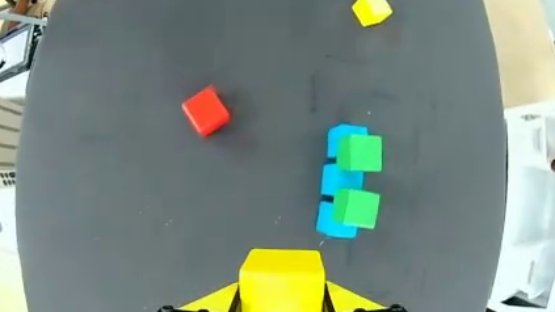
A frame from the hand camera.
Which way would you flick the green cube @ (354, 207), right or left from the camera's view, to widen its gap to the red cube @ (206, 110)? Right.
In this photo, which edge of the green cube @ (354, 207) faces toward the red cube @ (206, 110): right or left? Left.
